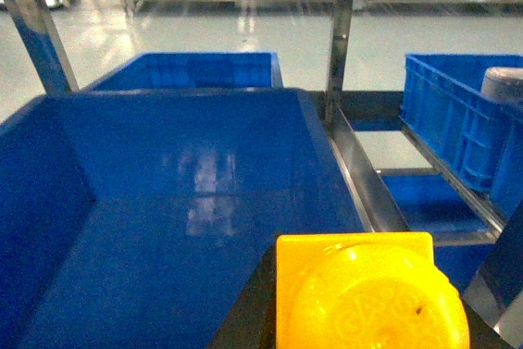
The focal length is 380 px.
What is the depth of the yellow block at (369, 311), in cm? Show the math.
Real size ~ 3.3 cm
Endpoints: (277, 311), (465, 311)
Apparent size = 465 - 277 = 188 px
Depth = focal length * real size / apparent size = 380 * 3.3 / 188 = 6.7 cm
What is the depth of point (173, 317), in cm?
41.2
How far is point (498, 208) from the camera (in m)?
0.622
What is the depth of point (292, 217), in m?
0.549
